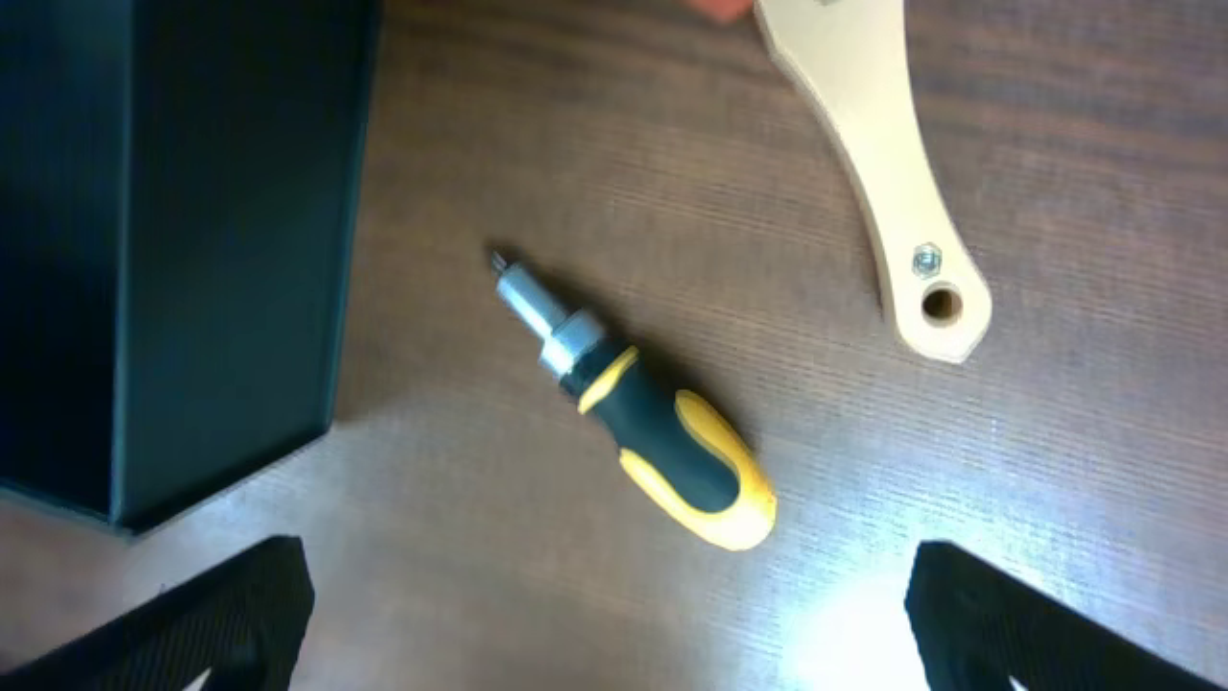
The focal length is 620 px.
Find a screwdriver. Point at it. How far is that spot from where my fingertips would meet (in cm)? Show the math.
Where the fingertips would meet: pixel (607, 572), depth ≈ 9.5 cm
Screwdriver: pixel (684, 453), depth ≈ 17.7 cm
Ahead = object depth - fingertip depth = 17.7 - 9.5 = 8.2 cm
Right of the fingertips ≈ 2.2 cm
Down from the fingertips ≈ -0.3 cm
Distance = √(ahead² + right² + down²) = √(8.2² + 2.2² + (-0.3)²) = 8.5 cm
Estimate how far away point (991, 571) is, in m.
0.079
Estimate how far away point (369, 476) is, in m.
0.231
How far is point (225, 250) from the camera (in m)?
0.160
